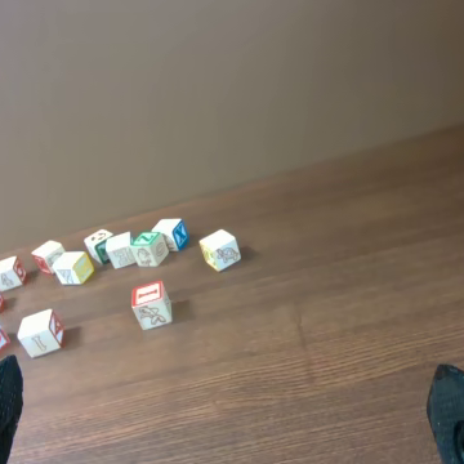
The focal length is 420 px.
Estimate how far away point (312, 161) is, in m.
0.628
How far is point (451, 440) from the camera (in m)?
0.085
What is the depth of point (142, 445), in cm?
29.2
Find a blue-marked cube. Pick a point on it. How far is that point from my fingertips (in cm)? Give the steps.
Where the fingertips would meet: at (225, 384), depth: about 9.5 cm
Blue-marked cube: at (169, 227), depth: about 50.7 cm
Ahead = object depth - fingertip depth = 50.7 - 9.5 = 41.2 cm
Right of the fingertips: about -6.9 cm
Down from the fingertips: about -3.9 cm
Distance = sqrt(ahead^2 + right^2 + down^2) = sqrt(41.2^2 + (-6.9)^2 + (-3.9)^2) = 42.0 cm
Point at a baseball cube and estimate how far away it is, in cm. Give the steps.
Position in the image: (40, 335)
Opposite edges: (34, 315), (48, 352)
Apparent span = sqrt((48 - 34)^2 + (352 - 315)^2) = 40 px
Physical span: about 3.9 cm
Depth = focal length * physical span / apparent span = 420 * 3.9 / 40 = 41.0 cm
